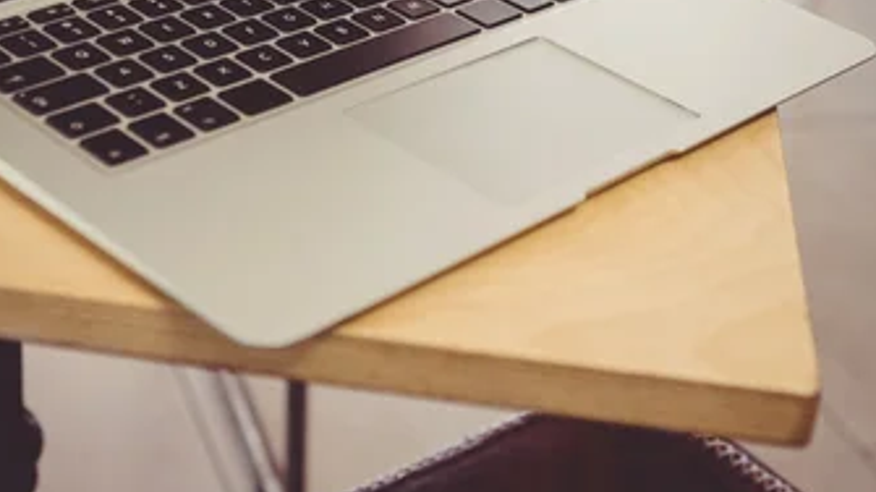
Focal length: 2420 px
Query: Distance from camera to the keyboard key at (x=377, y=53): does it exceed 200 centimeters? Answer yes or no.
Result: No
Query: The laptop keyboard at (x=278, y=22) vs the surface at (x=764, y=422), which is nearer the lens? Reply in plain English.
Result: In the comparison between the laptop keyboard at (x=278, y=22) and the surface at (x=764, y=422), the closer to the camera is the surface at (x=764, y=422).
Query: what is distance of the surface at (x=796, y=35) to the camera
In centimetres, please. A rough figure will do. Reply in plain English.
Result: Seen from the camera, the surface at (x=796, y=35) lies at a depth of 113 centimeters.
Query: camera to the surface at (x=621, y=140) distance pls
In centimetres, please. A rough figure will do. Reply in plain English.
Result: From where the picture was taken, the surface at (x=621, y=140) is about 103 centimeters away.
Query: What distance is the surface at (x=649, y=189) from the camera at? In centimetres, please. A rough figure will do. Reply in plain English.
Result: The distance from the camera to the surface at (x=649, y=189) comes out to 101 centimeters.
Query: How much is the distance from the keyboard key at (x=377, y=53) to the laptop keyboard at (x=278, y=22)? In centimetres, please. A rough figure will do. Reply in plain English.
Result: The segment joining the keyboard key at (x=377, y=53) and the laptop keyboard at (x=278, y=22) has a length of 5 centimeters.
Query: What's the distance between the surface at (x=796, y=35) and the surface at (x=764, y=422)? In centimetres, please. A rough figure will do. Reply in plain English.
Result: The real-world distance between the surface at (x=796, y=35) and the surface at (x=764, y=422) is approximately 27 centimeters.
